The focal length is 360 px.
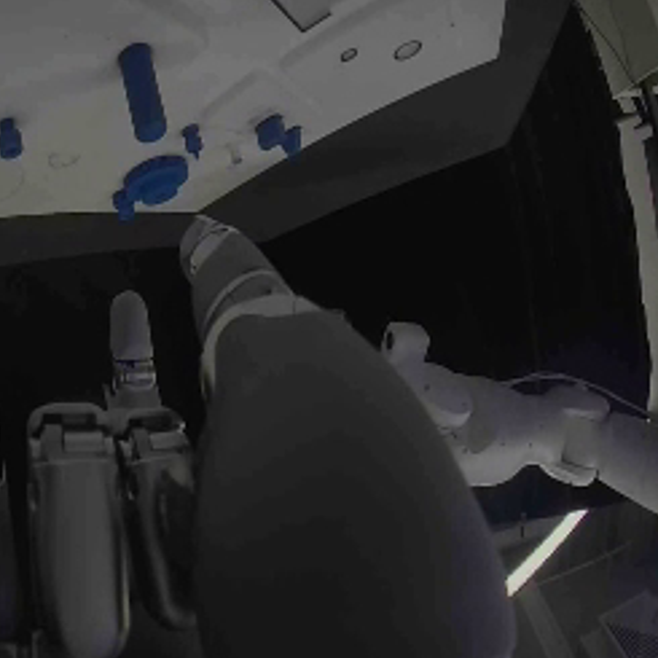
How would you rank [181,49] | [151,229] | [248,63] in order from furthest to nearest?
[151,229]
[248,63]
[181,49]

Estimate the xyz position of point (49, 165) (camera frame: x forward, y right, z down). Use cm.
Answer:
(19.2, -18.7, -10.1)

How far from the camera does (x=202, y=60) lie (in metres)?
0.19

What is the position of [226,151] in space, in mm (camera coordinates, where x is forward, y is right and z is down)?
(324, -91, -138)

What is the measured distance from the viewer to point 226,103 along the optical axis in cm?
24.3

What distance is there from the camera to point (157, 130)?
14.3cm

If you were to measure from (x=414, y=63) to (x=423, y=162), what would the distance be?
1.298ft

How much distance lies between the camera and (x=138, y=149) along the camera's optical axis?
0.791 ft

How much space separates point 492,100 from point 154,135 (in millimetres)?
449

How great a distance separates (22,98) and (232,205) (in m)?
0.39

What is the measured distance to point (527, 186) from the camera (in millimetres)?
1287

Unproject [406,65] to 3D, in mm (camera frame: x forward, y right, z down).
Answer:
(279, 73, -173)

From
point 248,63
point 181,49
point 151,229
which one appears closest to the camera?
point 181,49

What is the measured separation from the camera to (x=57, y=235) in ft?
1.03

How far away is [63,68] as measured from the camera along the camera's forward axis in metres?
0.12

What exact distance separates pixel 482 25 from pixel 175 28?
24.0cm

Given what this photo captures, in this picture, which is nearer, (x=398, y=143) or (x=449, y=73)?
(x=449, y=73)

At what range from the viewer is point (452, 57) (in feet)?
0.96

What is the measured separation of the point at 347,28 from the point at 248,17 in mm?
67

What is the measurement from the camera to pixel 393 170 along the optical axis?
0.66 meters

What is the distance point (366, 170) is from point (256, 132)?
330 millimetres

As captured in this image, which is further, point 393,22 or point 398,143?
point 398,143

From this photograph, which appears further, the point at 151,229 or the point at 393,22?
the point at 151,229
